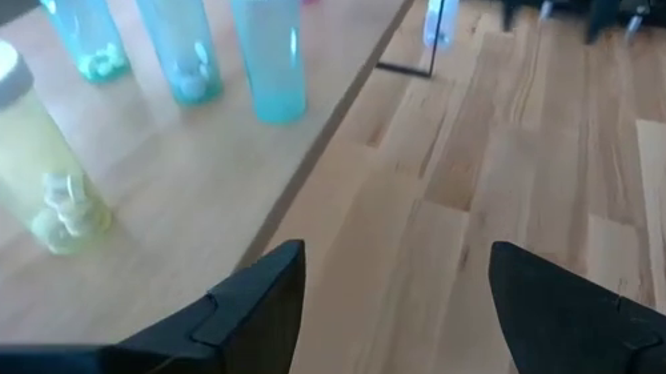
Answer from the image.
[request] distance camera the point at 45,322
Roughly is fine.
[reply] 13 cm
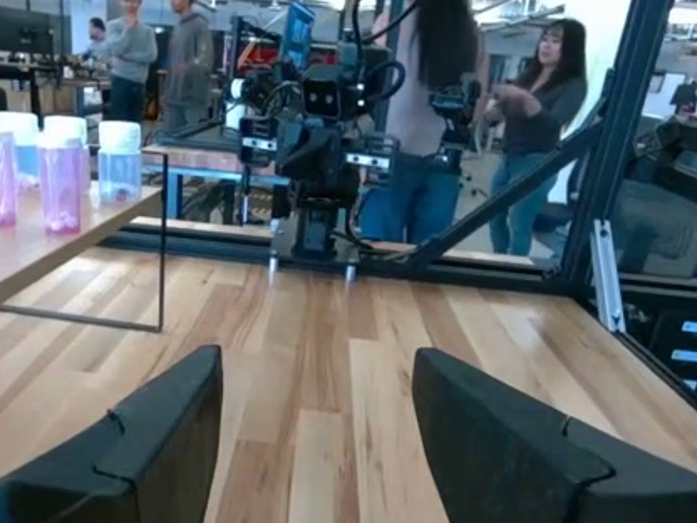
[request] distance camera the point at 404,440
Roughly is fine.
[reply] 42 cm
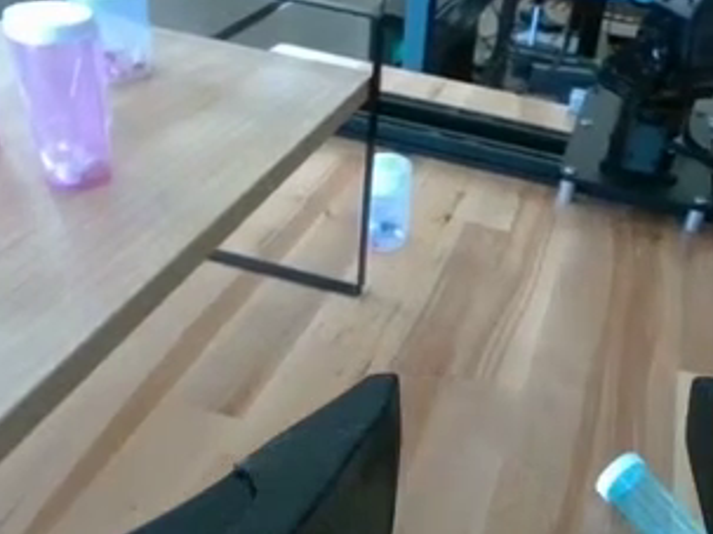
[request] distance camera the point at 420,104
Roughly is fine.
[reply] 69 cm
